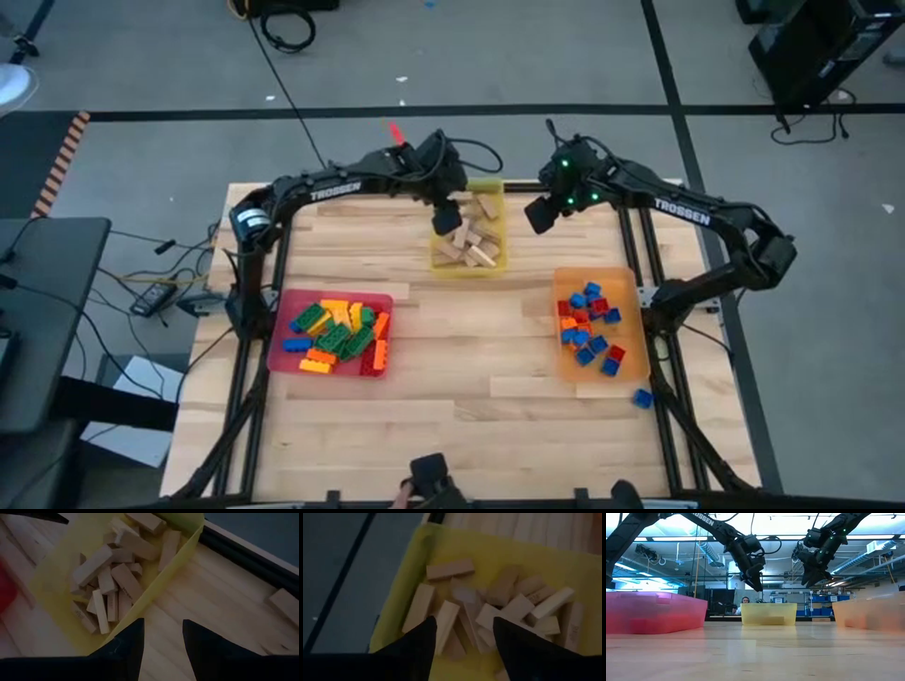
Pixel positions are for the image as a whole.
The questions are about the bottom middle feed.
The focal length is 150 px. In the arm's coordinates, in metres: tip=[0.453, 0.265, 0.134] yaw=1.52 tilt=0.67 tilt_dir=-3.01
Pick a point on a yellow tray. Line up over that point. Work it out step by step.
Yellow tray: pixel (403, 601)
Where the gripper would land: (471, 634)
Offset right in the picture ≈ -0.095 m
Offset up in the picture ≈ 0.046 m
Picture right, in the arm's axes = (cos(yaw), sin(yaw)) = (cos(1.52), sin(1.52)) = (0.051, 0.999)
Picture up, in the arm's axes = (-sin(yaw), cos(yaw)) = (-0.999, 0.051)
Move = offset right × picture right + offset up × picture up = -0.095 × (0.051, 0.999) + 0.046 × (-0.999, 0.051) = (-0.051, -0.093) m
Goal = tip + move = (0.453, 0.265) + (-0.051, -0.093) = (0.402, 0.172) m
Distance to move = √((-0.051)² + (-0.093)²) = 0.106 m
Lined up already (within 0.02 m)? 0.106 ≥ 0.02, so no
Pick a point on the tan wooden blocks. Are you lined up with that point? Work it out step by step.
Tan wooden blocks: pixel (489, 613)
Where the gripper would land: (471, 634)
Offset right in the picture ≈ 0.022 m
Offset up in the picture ≈ 0.021 m
Picture right, in the arm's axes = (cos(yaw), sin(yaw)) = (cos(1.52), sin(1.52)) = (0.051, 0.999)
Picture up, in the arm's axes = (-sin(yaw), cos(yaw)) = (-0.999, 0.051)
Move = offset right × picture right + offset up × picture up = 0.022 × (0.051, 0.999) + 0.021 × (-0.999, 0.051) = (-0.020, 0.023) m
Goal = tip + move = (0.453, 0.265) + (-0.020, 0.023) = (0.433, 0.288) m
Distance to move = √((-0.020)² + 0.023²) = 0.030 m
Lined up (within 0.02 m)? 0.030 ≥ 0.02, so no
